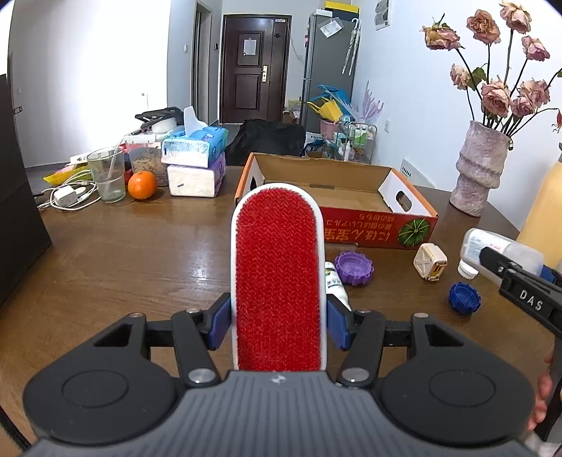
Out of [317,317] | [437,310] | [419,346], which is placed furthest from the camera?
[437,310]

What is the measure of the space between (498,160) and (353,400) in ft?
2.270

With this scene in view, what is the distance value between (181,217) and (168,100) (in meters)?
2.517

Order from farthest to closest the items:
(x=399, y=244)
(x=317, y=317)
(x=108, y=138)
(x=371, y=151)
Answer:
1. (x=108, y=138)
2. (x=371, y=151)
3. (x=399, y=244)
4. (x=317, y=317)

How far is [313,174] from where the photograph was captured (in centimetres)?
57.2

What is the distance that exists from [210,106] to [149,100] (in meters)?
1.754

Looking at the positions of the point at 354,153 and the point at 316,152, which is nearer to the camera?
the point at 354,153

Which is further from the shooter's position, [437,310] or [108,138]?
[108,138]

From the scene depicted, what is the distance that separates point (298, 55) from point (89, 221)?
4.537 metres

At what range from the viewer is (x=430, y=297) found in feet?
1.061

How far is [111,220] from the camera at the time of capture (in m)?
0.423

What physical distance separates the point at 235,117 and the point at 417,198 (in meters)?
4.562

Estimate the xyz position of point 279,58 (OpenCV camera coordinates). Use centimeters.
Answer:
(-0.6, -301.2, 377.4)

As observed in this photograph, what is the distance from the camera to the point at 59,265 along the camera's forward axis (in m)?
0.310

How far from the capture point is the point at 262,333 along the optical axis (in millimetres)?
129

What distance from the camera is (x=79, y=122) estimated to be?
224.6 centimetres

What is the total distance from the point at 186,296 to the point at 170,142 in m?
0.309

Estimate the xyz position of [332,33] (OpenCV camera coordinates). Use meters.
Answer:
(0.581, -2.212, 2.234)

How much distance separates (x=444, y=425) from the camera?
0.116ft

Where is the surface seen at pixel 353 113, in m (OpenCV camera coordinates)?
(0.652, -1.074, 2.099)

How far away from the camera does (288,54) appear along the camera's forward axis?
12.248 ft

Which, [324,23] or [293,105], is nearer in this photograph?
[324,23]

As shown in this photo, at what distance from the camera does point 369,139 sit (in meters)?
1.900
